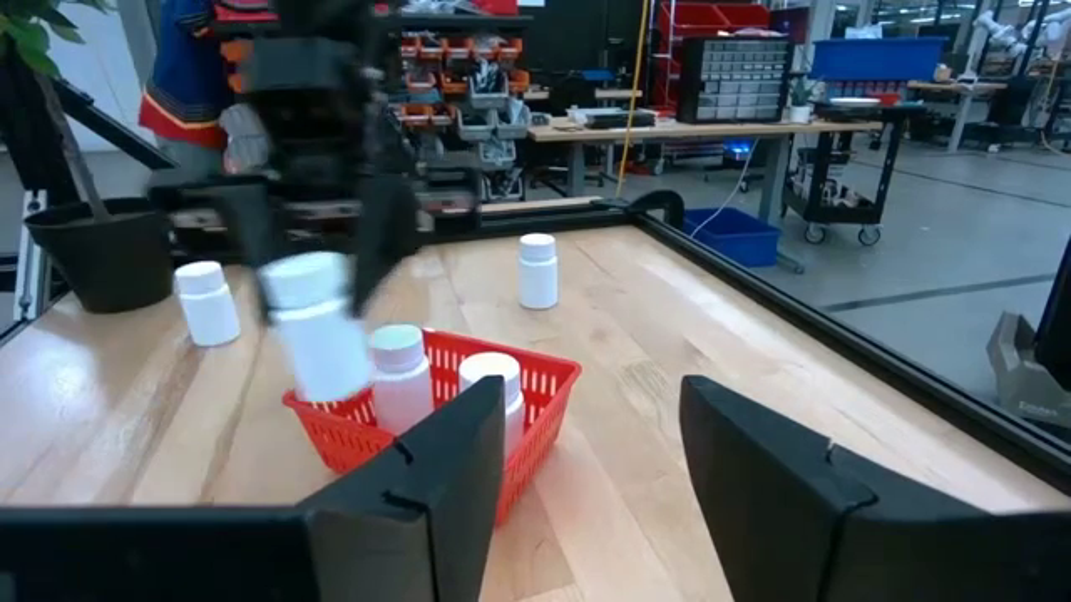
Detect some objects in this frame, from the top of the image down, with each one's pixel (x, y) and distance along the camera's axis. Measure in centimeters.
- blue plastic bin: [835, 59]; 274.3 cm
- wooden workbench: [968, 92]; 441.7 cm
- green potted plant: [800, 109]; 268.4 cm
- wooden workbench: [561, 129]; 229.4 cm
- black utility cart: [812, 191]; 315.6 cm
- blue plastic bin: [733, 233]; 282.7 cm
- wooden workbench: [112, 408]; 39.9 cm
- red plastic basket: [345, 435]; 29.5 cm

